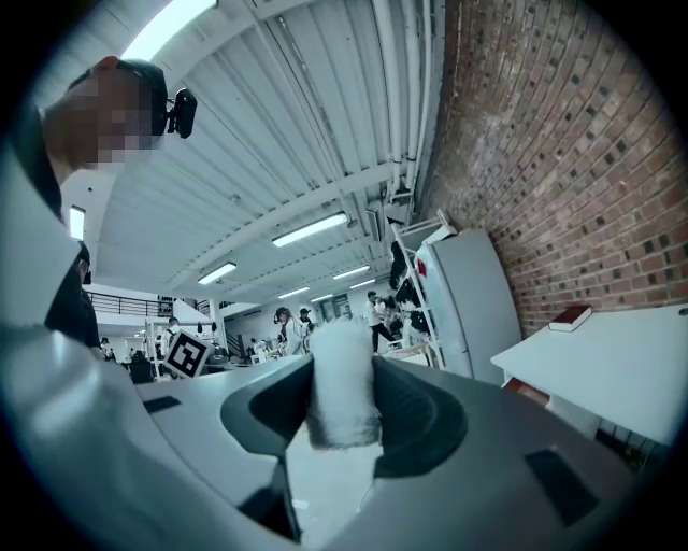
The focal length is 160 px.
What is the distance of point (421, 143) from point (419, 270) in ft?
4.15

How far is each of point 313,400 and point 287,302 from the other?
4595 mm

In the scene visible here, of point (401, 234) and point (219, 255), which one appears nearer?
point (401, 234)

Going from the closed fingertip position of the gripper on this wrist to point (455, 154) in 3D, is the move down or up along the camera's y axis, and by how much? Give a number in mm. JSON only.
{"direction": "up", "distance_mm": 1159}

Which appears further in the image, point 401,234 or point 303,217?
point 303,217

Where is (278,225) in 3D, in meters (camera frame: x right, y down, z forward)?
(-1.145, -0.881, 2.559)

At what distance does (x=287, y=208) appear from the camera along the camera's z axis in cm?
217.0

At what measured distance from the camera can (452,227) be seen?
1.12m

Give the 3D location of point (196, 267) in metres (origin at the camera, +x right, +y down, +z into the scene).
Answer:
(-3.061, -0.199, 2.589)

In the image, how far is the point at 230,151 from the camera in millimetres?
1201

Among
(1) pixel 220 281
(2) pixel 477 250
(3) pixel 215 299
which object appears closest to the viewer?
(2) pixel 477 250

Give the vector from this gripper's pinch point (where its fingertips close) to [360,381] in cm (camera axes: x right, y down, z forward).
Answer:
(1.5, 0.7, -2.4)

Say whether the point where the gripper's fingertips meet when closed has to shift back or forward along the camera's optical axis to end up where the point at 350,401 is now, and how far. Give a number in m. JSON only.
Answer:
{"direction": "back", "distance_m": 0.030}

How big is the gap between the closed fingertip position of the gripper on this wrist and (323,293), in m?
4.36

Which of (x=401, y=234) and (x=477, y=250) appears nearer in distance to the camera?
(x=477, y=250)

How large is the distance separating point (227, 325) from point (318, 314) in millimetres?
2955

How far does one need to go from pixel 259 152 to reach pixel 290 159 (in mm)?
363

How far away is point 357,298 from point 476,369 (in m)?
3.66

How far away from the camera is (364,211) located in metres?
2.87

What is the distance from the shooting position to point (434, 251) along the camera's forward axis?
1096mm

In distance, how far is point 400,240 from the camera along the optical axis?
1.72m

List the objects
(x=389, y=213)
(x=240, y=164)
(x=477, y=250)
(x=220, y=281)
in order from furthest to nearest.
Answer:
(x=220, y=281)
(x=389, y=213)
(x=240, y=164)
(x=477, y=250)

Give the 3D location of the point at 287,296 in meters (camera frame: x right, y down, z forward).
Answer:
(-1.621, 0.534, 4.289)

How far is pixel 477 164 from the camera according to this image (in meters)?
0.88

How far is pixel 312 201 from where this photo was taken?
2098mm

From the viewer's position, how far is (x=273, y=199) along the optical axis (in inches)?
81.50

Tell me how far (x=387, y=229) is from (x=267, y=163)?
2.50m
